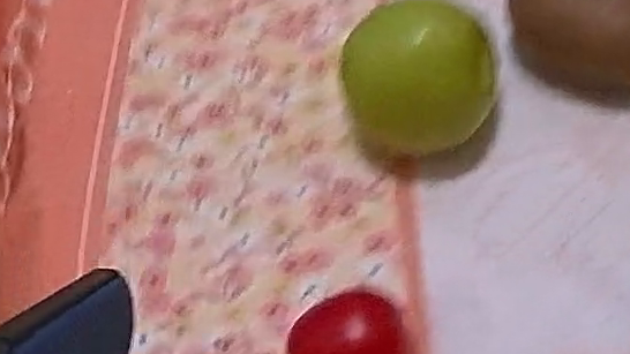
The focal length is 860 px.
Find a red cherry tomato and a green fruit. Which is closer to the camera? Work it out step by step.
Red cherry tomato: pixel (350, 346), depth ≈ 23.1 cm
Green fruit: pixel (420, 59), depth ≈ 26.7 cm
Compare the depths: 23.1 < 26.7
Closer to the camera: red cherry tomato
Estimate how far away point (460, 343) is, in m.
0.249
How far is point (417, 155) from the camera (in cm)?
28.4
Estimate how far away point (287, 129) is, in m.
0.310
